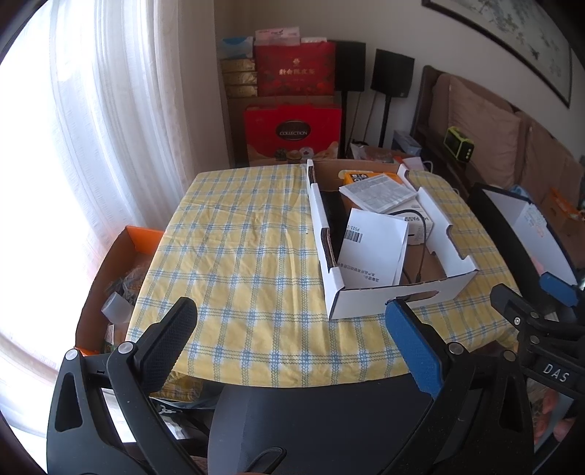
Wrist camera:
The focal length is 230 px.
How far is point (132, 153) from point (389, 166)?
A) 1356 mm
B) 524 mm
C) 843 mm
D) 326 mm
B)
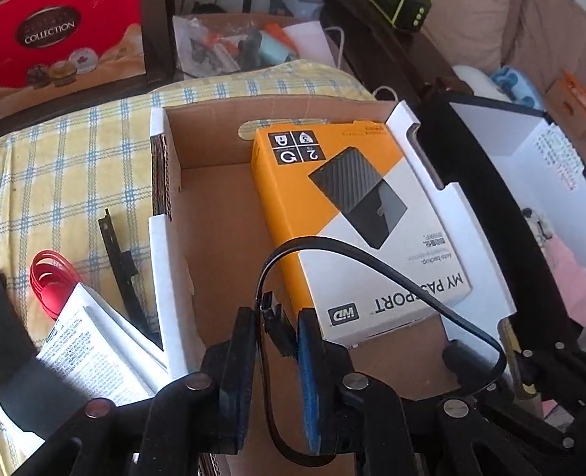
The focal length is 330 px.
How far is point (420, 331) from point (466, 46)?
A) 1346 mm
B) 895 mm
B)
